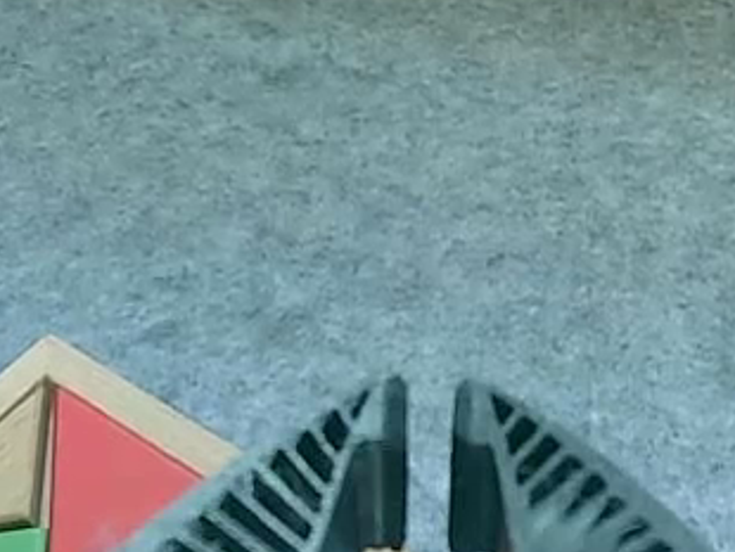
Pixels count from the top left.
Is the distance from the camera to the spot at pixel x=321, y=337 smaller than the distance from the camera to the spot at pixel x=601, y=124?
A. Yes
B. No
A

In the actual world, the spot at pixel x=589, y=411 is how far from the spot at pixel x=24, y=131?
A. 0.509 meters
B. 0.192 meters
C. 0.313 meters
D. 0.118 meters
B

Give me the direct distance from the spot at pixel x=321, y=337 to the spot at pixel x=579, y=136.
A. 0.181 meters
B. 0.106 meters
B

Depth reading at the spot at pixel x=721, y=195?
A. 0.304 meters
B. 0.654 meters
A

Where along the depth axis is the spot at pixel x=24, y=131, counting from the camera?
A. 0.595 meters
B. 0.336 meters
B

Range to the spot at pixel x=572, y=62?
A. 0.106 meters
B. 0.625 meters
C. 0.191 meters
D. 0.346 meters
D

Tell me how far it is between the spot at pixel x=721, y=195 and the spot at pixel x=601, y=124.
A. 0.045 meters
B. 0.078 meters
A

Checking: how far is the spot at pixel x=589, y=411 from my camera right now?
A. 0.260 meters
B. 0.172 meters
A

